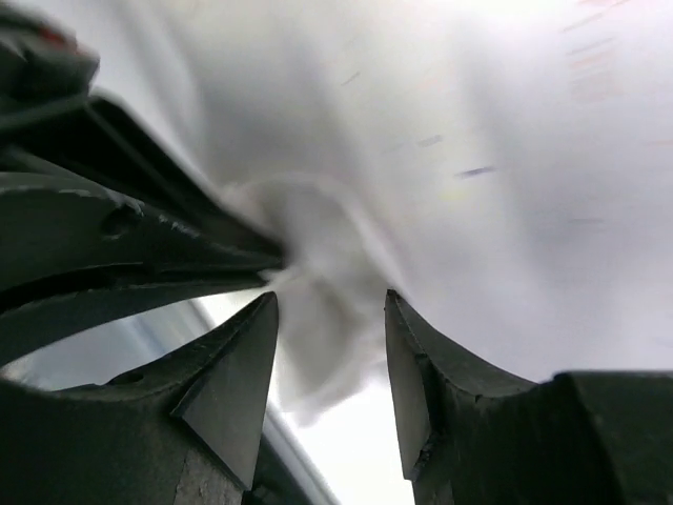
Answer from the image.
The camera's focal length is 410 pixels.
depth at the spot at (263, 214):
177 mm
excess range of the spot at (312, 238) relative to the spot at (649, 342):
45 mm
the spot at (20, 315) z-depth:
77 mm
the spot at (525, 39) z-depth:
99 mm
